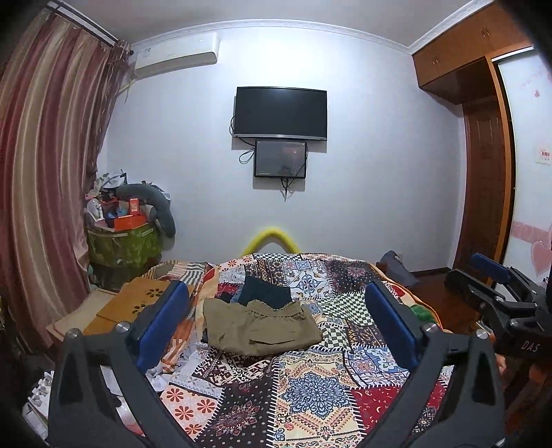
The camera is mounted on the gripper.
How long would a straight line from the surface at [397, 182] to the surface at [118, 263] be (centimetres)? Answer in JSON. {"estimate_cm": 247.6}
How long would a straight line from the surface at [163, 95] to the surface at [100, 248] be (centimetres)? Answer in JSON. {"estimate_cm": 142.8}
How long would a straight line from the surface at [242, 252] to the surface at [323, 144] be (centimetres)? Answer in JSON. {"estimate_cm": 112.2}
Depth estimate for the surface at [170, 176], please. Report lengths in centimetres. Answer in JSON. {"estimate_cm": 162.0}
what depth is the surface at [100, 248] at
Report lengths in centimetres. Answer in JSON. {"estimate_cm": 124.5}
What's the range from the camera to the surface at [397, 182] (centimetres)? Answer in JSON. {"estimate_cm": 170.8}
